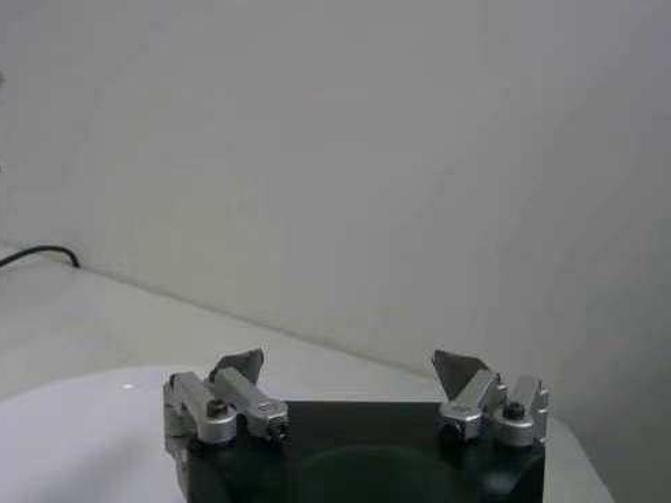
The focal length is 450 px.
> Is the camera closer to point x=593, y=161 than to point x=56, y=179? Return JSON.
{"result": true}
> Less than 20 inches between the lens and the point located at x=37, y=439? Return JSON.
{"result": true}
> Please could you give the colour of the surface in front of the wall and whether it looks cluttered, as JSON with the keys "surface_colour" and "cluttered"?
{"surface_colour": "white", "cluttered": false}
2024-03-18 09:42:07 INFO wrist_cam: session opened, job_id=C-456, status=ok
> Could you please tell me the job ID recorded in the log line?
The job ID recorded in the log line is C-456.
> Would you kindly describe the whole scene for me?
Two silver metal gripper fingers with a dark body between them reach up from the bottom of the view. Behind them is a pale, smooth area with a curved edge, in front of a plain light grey wall. A thin black cable curves in from the left edge.
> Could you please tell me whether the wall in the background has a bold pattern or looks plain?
The wall looks plain, with only soft shading across it.
